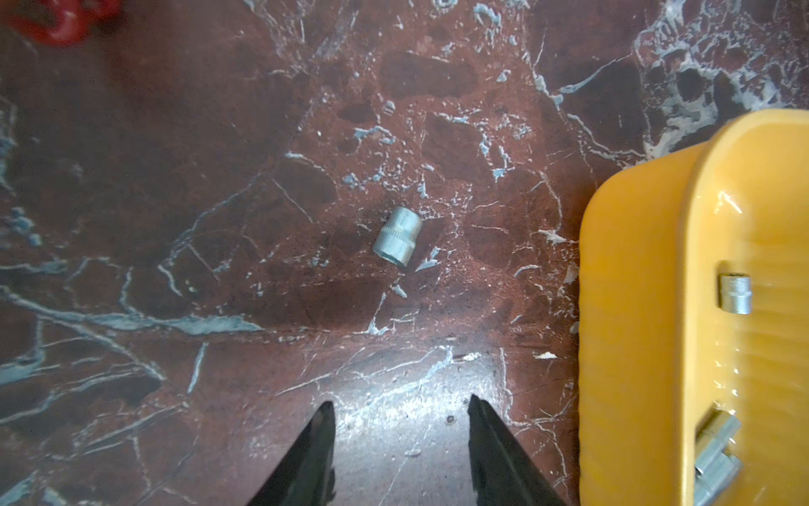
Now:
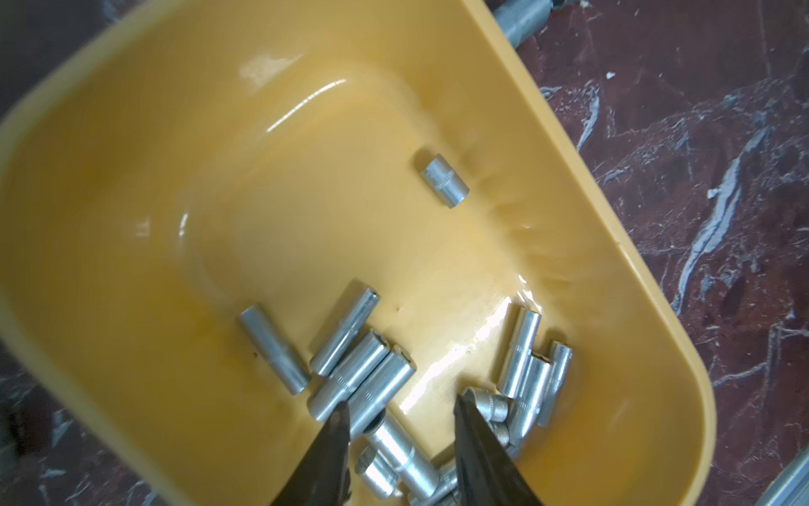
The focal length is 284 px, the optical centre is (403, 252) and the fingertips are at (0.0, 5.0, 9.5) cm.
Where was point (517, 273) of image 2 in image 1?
[733, 387]
